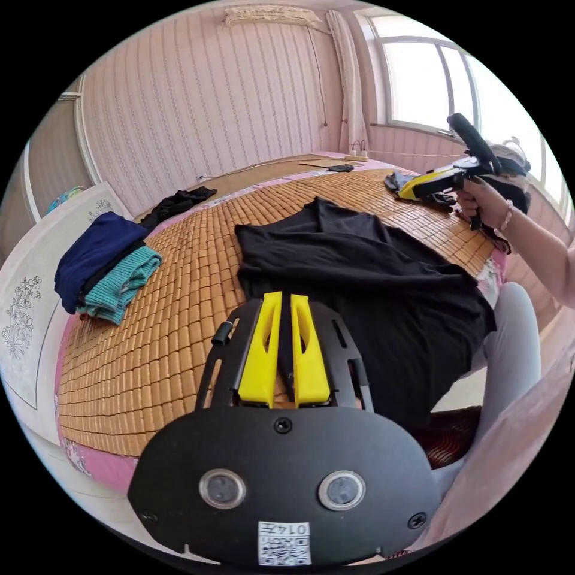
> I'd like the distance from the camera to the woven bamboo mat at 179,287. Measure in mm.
338 mm
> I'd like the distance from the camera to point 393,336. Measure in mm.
199 mm
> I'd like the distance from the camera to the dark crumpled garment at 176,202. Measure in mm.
756 mm
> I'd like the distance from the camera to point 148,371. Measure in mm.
214 mm
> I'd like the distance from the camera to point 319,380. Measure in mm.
66 mm
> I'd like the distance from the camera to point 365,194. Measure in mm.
543 mm
